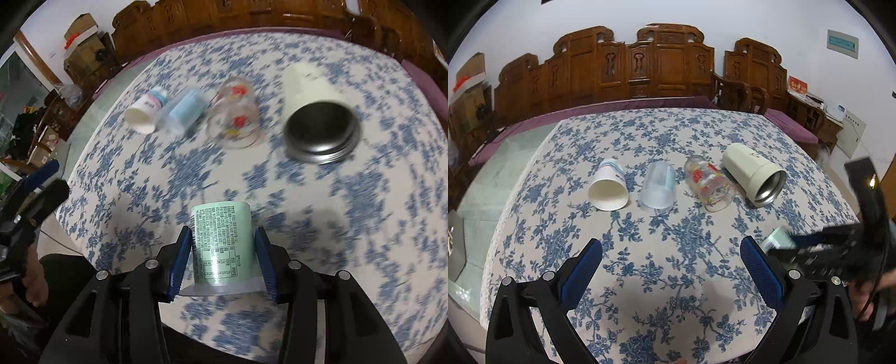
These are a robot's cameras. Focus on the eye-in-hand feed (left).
Q1. Along the viewing direction, how far away is the pale green printed cup at pixel x=221, y=247 in m? Return JSON.
A1. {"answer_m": 0.103}

Q2. Along the viewing direction, how far away is the point at x=229, y=154 in m? Return JSON.
A2. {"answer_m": 0.229}

Q3. Along the viewing direction, how far away is the point at x=274, y=170 in m? Return JSON.
A3. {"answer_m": 0.201}

Q4. Along the viewing direction, how far away is the point at x=345, y=209 in m? Return JSON.
A4. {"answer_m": 0.157}

Q5. Along the viewing direction, how far away is the point at x=239, y=330 in m? Return JSON.
A5. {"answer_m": 0.136}

Q6. Along the viewing direction, how far away is the point at x=246, y=235 in m? Return JSON.
A6. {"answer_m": 0.109}

Q7. Of the point at x=127, y=152 and the point at x=255, y=323, which is a longer way from the camera? Return JSON.
A7. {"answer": "point at x=127, y=152"}

Q8. Now find how far the pale green printed cup at pixel x=221, y=247 is from the point at x=239, y=330. (in m) Return JSON.
A8. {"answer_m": 0.120}

